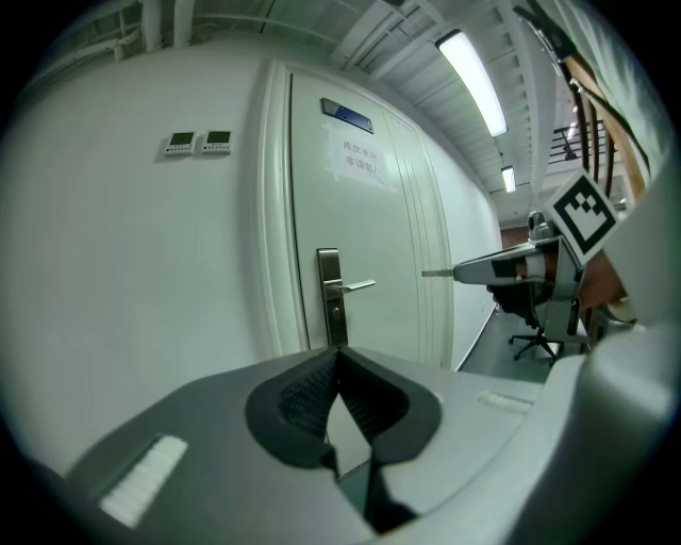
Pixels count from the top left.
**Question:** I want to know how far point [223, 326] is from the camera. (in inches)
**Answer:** 12.8 in

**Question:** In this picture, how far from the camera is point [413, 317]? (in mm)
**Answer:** 697 mm

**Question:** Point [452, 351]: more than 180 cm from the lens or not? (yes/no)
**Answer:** no

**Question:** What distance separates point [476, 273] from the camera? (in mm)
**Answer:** 149 mm

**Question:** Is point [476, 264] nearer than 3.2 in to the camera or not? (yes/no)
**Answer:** no

